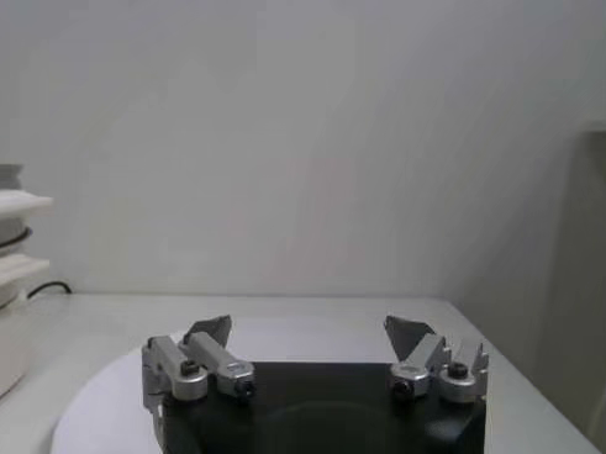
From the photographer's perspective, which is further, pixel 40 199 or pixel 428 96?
pixel 428 96

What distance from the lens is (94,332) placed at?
20.84 inches

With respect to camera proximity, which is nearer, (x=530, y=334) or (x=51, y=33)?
(x=51, y=33)

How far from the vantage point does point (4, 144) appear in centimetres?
63.6

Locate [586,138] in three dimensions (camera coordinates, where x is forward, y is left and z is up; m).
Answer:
(0.628, -0.434, 0.135)

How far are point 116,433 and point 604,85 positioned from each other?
0.767 meters

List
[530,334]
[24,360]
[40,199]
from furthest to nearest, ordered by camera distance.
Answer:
1. [530,334]
2. [24,360]
3. [40,199]

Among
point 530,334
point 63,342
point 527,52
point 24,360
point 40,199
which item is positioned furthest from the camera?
point 530,334

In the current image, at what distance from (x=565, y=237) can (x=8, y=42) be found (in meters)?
0.931

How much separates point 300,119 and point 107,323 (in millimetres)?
411

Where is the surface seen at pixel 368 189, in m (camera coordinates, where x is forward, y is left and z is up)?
(0.643, -0.103, 0.059)

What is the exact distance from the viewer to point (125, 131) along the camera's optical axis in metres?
0.630

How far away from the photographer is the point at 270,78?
2.010ft

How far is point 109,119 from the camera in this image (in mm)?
627

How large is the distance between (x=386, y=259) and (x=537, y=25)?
410 millimetres

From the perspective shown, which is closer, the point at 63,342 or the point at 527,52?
the point at 63,342

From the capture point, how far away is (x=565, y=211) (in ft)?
2.129

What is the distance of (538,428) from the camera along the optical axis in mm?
349

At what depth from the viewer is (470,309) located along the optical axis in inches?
26.74

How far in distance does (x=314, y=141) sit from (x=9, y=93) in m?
0.489

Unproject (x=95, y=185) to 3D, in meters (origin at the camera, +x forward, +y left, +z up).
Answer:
(0.646, 0.338, 0.067)

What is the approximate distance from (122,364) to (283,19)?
1.679 ft

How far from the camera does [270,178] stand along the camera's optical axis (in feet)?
2.102
